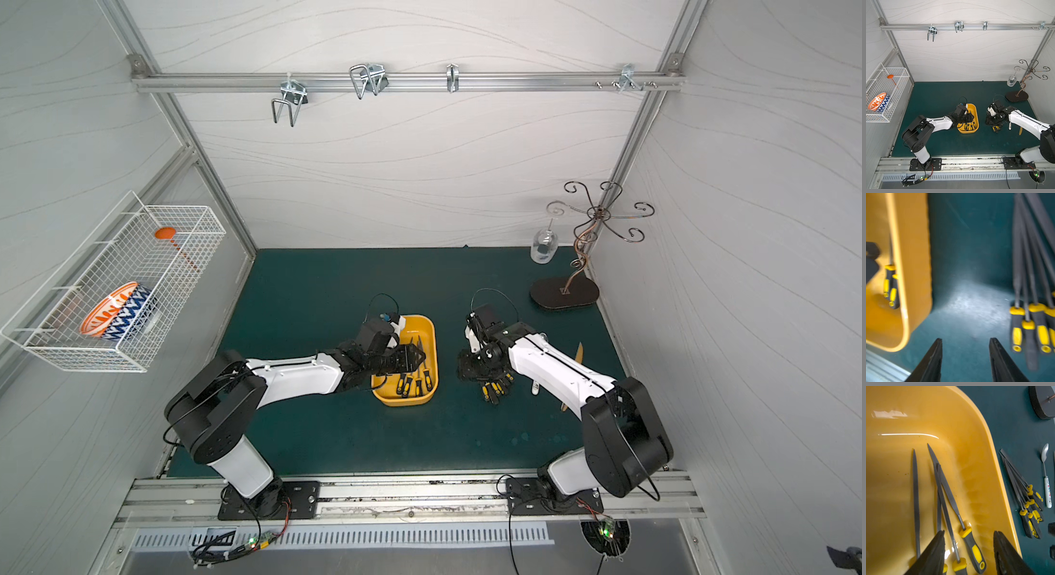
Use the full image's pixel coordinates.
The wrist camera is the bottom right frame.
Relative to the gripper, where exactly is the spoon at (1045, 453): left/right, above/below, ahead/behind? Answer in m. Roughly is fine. Right 0.22m, up 0.01m, forward 0.25m.
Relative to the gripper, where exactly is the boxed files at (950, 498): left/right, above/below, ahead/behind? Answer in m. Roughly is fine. Left 0.03m, up 0.00m, forward 0.05m.
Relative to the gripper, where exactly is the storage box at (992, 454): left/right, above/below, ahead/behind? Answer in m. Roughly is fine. Right 0.02m, up 0.06m, forward 0.04m.
